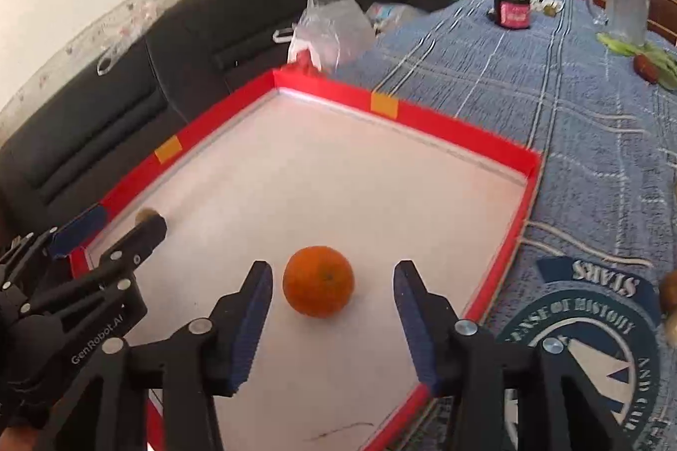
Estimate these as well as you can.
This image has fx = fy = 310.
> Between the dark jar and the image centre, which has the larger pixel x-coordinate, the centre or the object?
The object.
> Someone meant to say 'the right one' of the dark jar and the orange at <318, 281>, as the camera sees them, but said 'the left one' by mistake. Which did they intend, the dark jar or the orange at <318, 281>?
The dark jar.
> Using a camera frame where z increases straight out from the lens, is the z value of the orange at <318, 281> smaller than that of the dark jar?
Yes.
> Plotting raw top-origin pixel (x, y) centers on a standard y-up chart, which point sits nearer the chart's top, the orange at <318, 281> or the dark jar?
The orange.
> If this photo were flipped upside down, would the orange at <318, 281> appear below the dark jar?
No.
